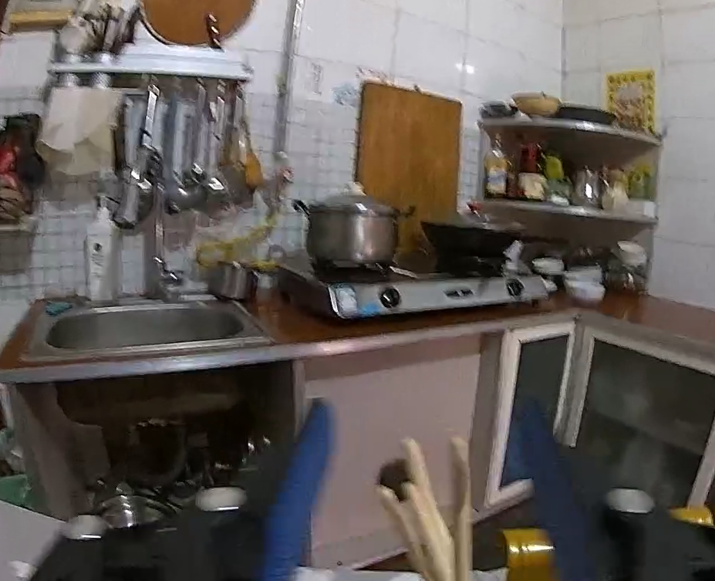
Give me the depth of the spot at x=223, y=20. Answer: 123.2 cm.
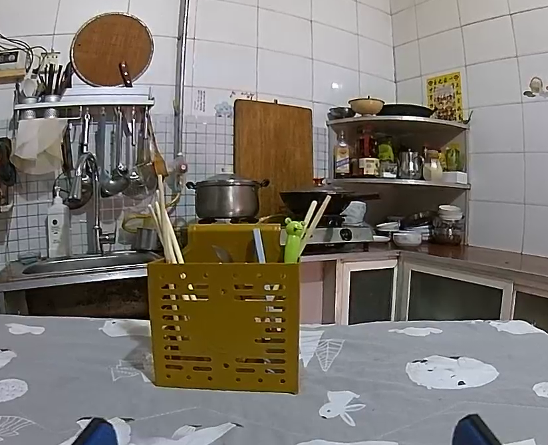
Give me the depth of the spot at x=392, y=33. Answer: 241.0 cm.
